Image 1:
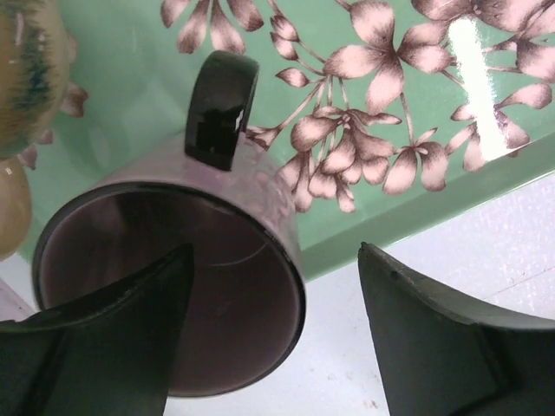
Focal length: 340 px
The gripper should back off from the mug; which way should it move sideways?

Right

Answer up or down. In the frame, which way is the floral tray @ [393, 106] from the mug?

Up

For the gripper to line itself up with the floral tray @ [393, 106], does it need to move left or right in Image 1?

Right

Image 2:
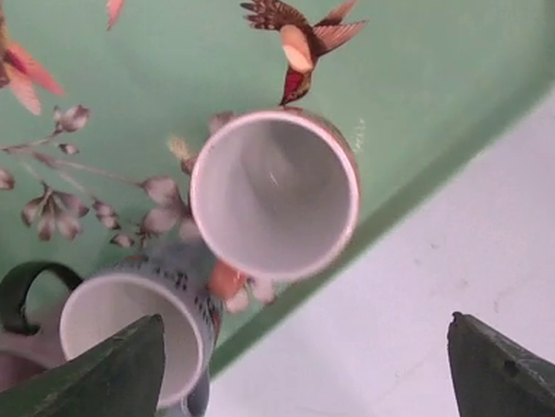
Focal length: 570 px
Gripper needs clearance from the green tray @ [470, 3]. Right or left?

Left

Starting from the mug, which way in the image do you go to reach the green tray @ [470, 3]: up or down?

Up

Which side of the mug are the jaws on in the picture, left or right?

Right

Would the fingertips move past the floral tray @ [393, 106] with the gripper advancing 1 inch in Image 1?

No

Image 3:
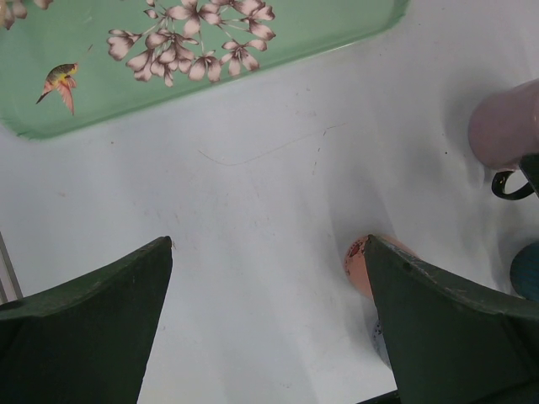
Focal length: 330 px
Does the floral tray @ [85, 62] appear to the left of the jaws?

Yes

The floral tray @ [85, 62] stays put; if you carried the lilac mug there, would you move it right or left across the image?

Left

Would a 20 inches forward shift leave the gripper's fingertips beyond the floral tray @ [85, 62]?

Yes

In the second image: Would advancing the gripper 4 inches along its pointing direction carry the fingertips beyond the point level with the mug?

No

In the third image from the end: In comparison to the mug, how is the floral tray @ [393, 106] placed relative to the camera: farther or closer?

Farther

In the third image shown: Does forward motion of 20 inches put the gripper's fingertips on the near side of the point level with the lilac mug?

No

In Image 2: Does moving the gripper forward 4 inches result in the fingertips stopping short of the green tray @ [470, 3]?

Yes

